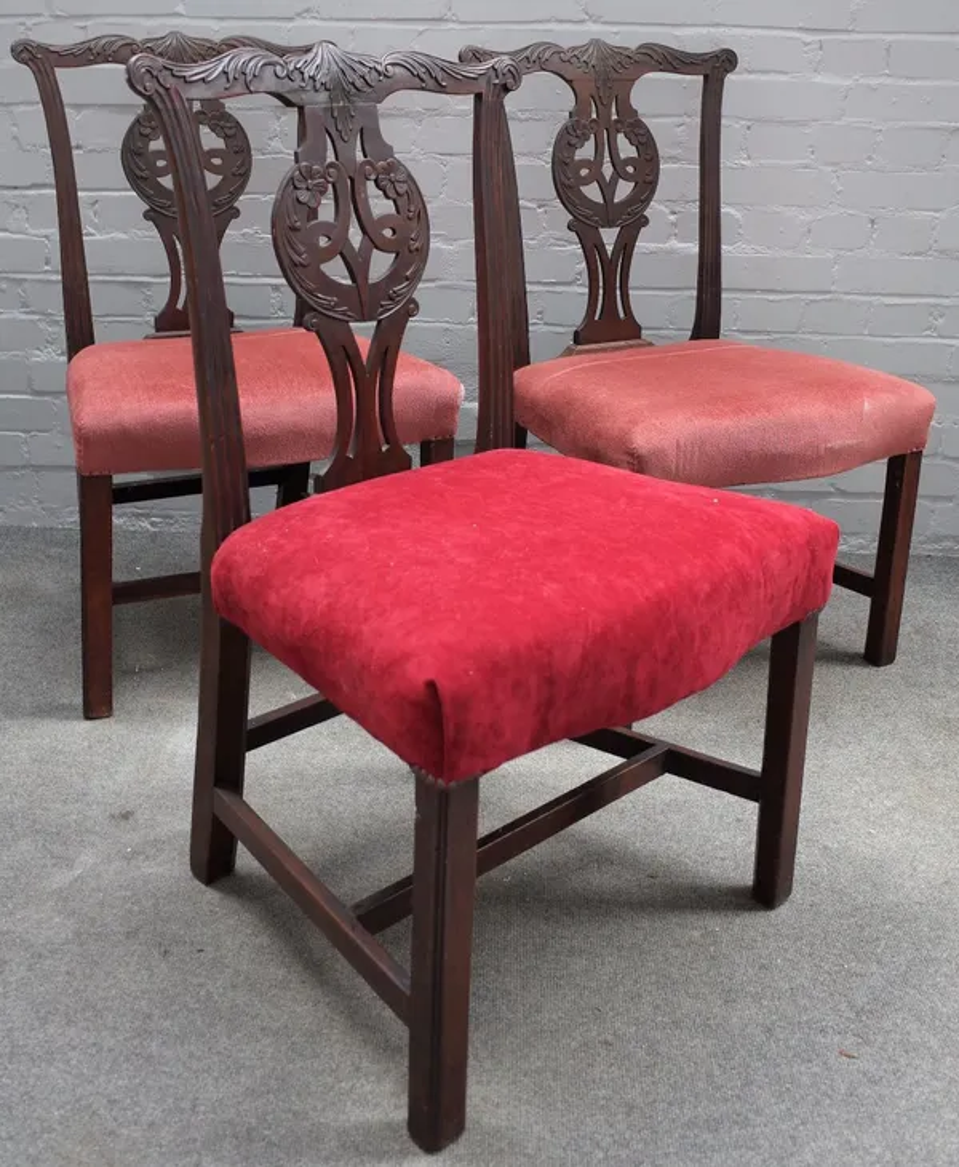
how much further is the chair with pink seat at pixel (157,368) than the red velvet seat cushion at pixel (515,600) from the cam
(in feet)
2.9 feet
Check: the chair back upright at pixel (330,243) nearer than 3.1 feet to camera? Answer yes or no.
no
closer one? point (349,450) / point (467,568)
point (467,568)
